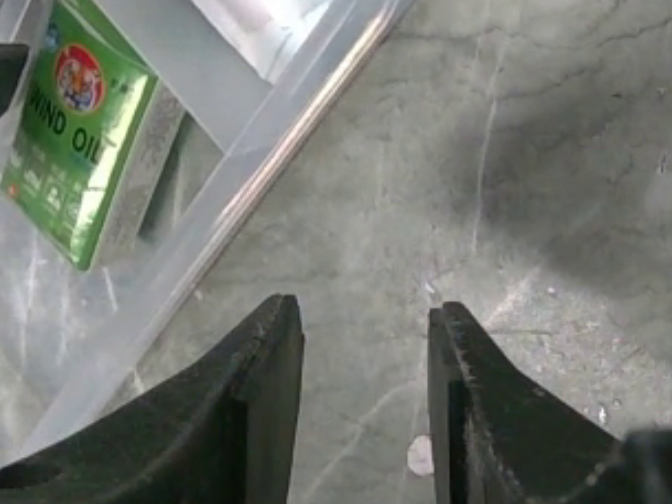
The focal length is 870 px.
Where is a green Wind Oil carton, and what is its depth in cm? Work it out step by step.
Position in the image: (100, 126)
Edges: (24, 110), (167, 158)
Size in the image = sqrt((167 - 24)^2 + (158 - 110)^2) = 151 px
Physical size: about 3.4 cm
Distance from the camera = focal length * physical size / size in the image = 870 * 3.4 / 151 = 19.6 cm
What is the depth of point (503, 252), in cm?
16.8
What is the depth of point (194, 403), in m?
0.095
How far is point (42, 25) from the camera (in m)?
0.191
